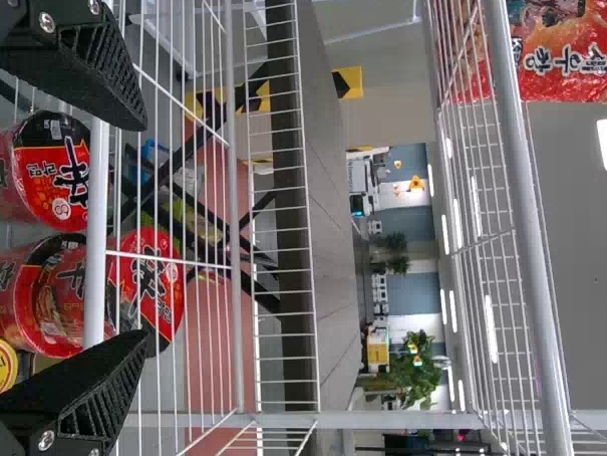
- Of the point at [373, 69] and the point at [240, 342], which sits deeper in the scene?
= point at [373, 69]
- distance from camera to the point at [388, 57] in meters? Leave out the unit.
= 1.57
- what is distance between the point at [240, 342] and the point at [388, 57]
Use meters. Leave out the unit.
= 1.41
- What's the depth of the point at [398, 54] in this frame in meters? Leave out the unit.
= 1.56
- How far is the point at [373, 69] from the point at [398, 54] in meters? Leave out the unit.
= 0.11
